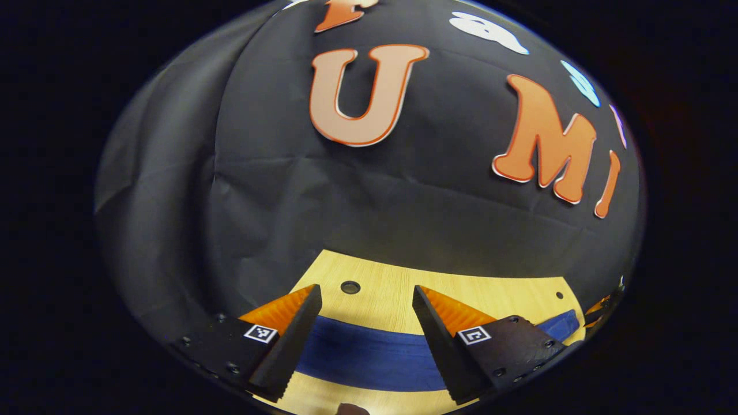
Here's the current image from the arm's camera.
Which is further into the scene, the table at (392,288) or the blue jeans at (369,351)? The table
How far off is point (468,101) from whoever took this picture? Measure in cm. Approximately 28.4 cm
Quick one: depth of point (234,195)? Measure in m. Approximately 0.513 m
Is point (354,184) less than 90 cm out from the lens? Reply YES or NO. YES
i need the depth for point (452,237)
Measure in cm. Approximately 48.2 cm
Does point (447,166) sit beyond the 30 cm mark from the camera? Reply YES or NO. YES
